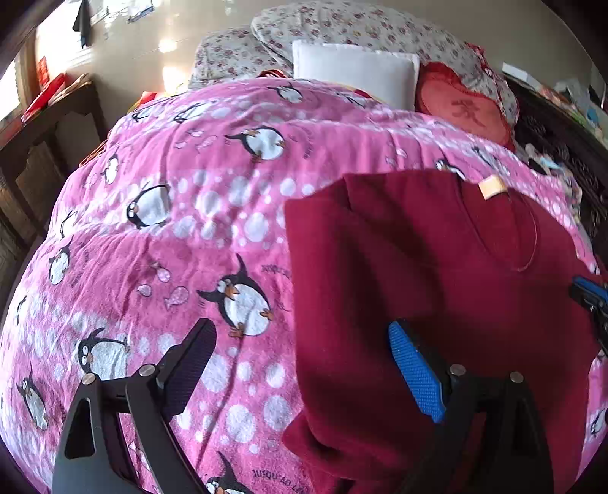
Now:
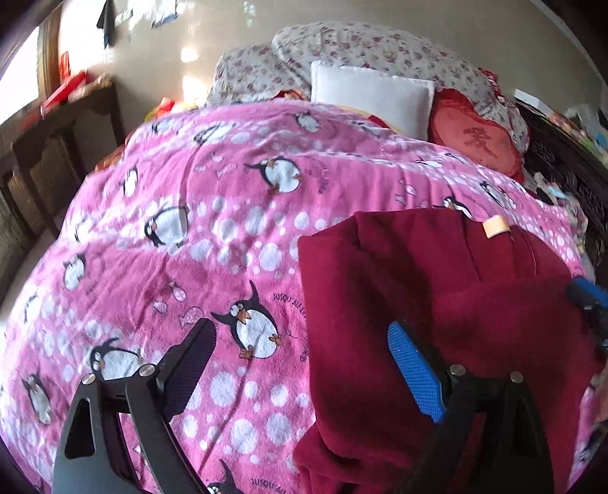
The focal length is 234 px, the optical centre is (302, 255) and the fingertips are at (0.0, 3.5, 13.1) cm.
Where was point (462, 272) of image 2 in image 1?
[461, 233]
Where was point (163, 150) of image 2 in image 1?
[143, 134]
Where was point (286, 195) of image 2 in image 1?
[270, 162]
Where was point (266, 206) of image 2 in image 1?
[249, 175]
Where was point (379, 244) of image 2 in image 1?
[371, 205]
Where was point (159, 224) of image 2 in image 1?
[140, 205]
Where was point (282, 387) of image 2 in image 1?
[277, 366]
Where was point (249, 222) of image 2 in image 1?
[232, 193]
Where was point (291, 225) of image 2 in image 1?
[276, 192]
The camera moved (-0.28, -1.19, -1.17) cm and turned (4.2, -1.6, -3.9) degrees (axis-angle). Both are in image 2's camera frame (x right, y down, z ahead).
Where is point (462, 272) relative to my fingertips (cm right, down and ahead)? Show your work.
Same point in image 1: (461, 233)
Lens distortion: too large to triangulate
Depth ~ 16.4 cm
Right of the camera ~ 13.6 cm
Down from the camera ~ 1.5 cm
From the fingertips = (right, down, depth) - fingertips = (13.6, 1.5, 16.4) - (0.0, 3.5, 13.1) = (13.6, -2.0, 3.3) cm
Between the fingers? no
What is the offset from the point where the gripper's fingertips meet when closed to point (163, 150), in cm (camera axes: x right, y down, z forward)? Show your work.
Same point in image 1: (143, 134)
Lens distortion: too large to triangulate
Depth ~ 22.9 cm
Right of the camera ~ -17.0 cm
Down from the camera ~ -12.9 cm
From the fingertips = (right, down, depth) - fingertips = (-17.0, -12.9, 22.9) - (0.0, 3.5, 13.1) = (-17.0, -16.4, 9.8) cm
Between the fingers? no
